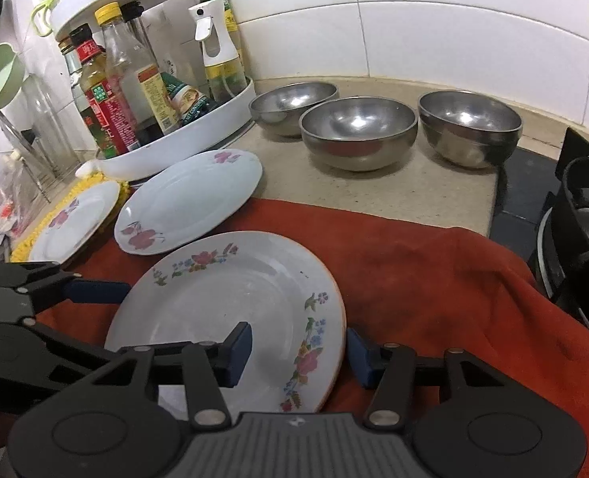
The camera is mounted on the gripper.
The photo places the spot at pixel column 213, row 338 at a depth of 180mm.
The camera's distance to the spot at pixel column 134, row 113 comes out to 346mm.
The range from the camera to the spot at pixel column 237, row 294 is 201mm.
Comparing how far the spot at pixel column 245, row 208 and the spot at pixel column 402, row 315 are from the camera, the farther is the spot at pixel column 245, row 208.
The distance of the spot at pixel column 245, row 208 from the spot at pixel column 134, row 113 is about 245mm.
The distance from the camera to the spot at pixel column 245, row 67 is 516mm.
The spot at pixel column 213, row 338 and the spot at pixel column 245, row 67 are 531mm apart.
